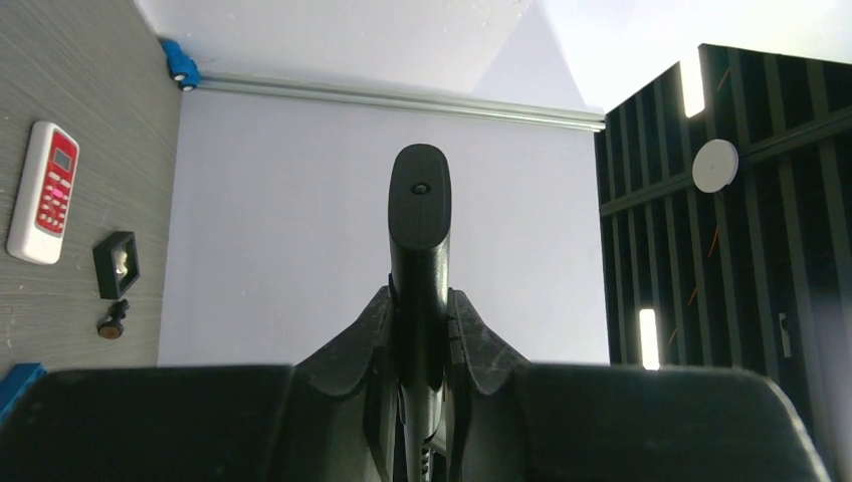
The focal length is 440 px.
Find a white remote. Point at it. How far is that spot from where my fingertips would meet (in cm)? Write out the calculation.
Where the fingertips would meet: at (416, 295), depth ~ 14.9 cm
White remote: at (39, 218), depth ~ 40.0 cm
Ahead = object depth - fingertip depth = 40.0 - 14.9 = 25.1 cm
Right of the fingertips ~ -35.7 cm
Down from the fingertips ~ -4.0 cm
Distance = sqrt(ahead**2 + right**2 + down**2) = sqrt(25.1**2 + (-35.7)**2 + (-4.0)**2) = 43.8 cm
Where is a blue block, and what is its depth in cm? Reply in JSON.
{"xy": [25, 372], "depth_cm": 39.2}
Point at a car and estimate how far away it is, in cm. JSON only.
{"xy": [185, 74], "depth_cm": 76.9}
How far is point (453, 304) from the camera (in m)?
0.122
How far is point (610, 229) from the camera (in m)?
2.779
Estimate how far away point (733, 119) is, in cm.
197.4
